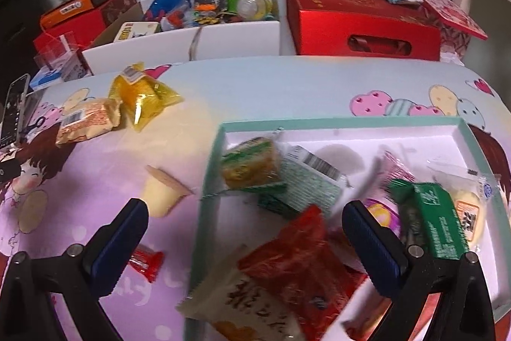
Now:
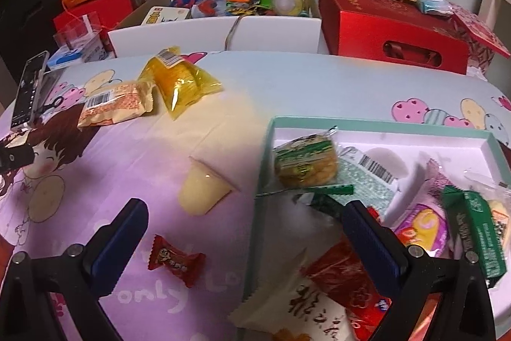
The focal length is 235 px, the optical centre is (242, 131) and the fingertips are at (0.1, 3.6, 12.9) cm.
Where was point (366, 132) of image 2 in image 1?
[317, 130]
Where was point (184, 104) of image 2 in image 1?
[147, 117]
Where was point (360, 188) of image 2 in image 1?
[303, 186]
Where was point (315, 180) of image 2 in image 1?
[253, 181]
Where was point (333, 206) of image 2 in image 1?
[276, 204]
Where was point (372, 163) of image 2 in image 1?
[318, 160]
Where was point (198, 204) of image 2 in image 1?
[158, 207]
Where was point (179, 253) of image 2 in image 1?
[141, 252]
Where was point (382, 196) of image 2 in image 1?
[327, 193]
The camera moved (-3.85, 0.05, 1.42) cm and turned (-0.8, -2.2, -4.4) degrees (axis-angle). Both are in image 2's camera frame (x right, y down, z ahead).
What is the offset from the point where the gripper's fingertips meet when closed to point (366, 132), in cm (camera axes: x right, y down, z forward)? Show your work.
Match in image 1: (317, 130)
Lens distortion: too large to triangulate
Depth ≈ 20.5 cm
Right of the camera ≈ 11.9 cm
Down from the camera ≈ 0.1 cm
From the fingertips = (right, down, depth) - fingertips = (11.9, 0.1, 20.5) - (0.1, 3.6, 12.9) = (11.8, -3.5, 7.6) cm
Between the fingers? no
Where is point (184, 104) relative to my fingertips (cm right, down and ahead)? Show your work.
Match in image 1: (147, 117)
Lens distortion: too large to triangulate
Depth ≈ 26.0 cm
Right of the camera ≈ -6.7 cm
Down from the camera ≈ -3.1 cm
From the fingertips = (right, down, depth) - fingertips = (-6.7, -3.1, 26.0) - (0.1, 3.6, 12.9) = (-6.8, -6.7, 13.1) cm
Between the fingers? no
